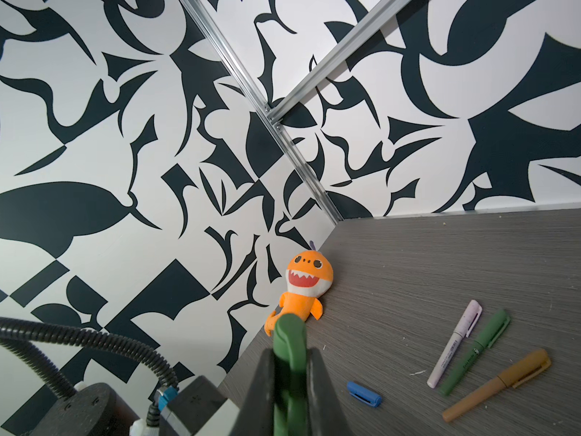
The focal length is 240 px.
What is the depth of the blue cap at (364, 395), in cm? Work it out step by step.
Physical size ≈ 5.4 cm
Edges: (347, 387), (380, 403)
Size in pixels = √((380 - 347)² + (403 - 387)²) = 37 px
Distance = focal length × physical size / size in pixels = 240 × 5.4 / 37 = 35.0 cm
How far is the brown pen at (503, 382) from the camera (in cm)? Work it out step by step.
Physical size ≈ 13.6 cm
Edges: (445, 420), (547, 355)
Size in pixels = √((547 - 445)² + (420 - 355)²) = 121 px
Distance = focal length × physical size / size in pixels = 240 × 13.6 / 121 = 27.0 cm
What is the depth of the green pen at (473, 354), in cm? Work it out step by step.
Physical size ≈ 13.5 cm
Edges: (443, 395), (506, 312)
Size in pixels = √((506 - 443)² + (395 - 312)²) = 104 px
Distance = focal length × physical size / size in pixels = 240 × 13.5 / 104 = 31.2 cm
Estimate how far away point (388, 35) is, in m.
0.442
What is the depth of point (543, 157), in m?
0.408
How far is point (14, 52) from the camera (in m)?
0.515
